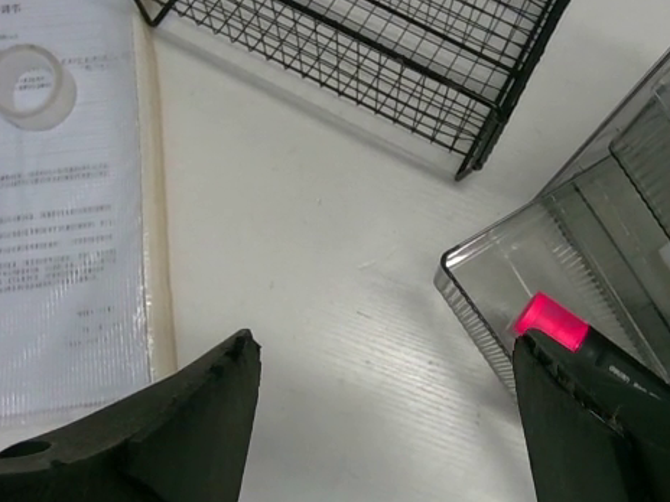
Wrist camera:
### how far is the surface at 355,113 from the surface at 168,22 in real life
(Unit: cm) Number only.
15.0

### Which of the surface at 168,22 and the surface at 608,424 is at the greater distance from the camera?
surface at 168,22

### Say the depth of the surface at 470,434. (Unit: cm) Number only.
34.2

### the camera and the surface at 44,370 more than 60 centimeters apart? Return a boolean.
false

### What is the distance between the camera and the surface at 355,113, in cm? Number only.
39.5

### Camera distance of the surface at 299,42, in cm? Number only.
40.8

